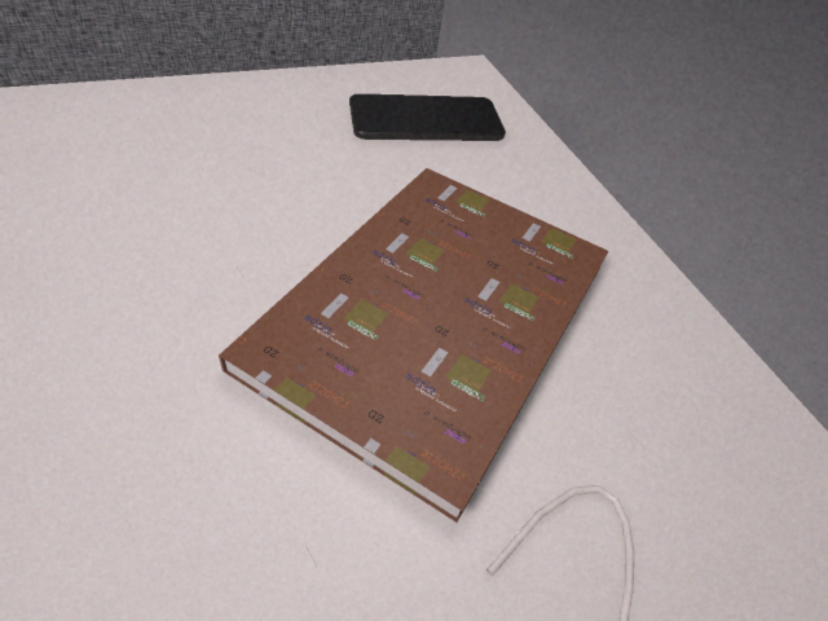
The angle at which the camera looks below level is 49 degrees.
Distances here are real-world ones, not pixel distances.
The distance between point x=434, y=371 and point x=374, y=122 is 29 cm.
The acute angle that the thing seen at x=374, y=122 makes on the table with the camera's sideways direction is 9 degrees.
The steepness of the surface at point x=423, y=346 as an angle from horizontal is 0 degrees.
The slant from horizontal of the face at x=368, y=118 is 0 degrees.
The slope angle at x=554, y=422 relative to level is 0 degrees.
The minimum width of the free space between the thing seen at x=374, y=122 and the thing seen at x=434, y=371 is 7 cm.
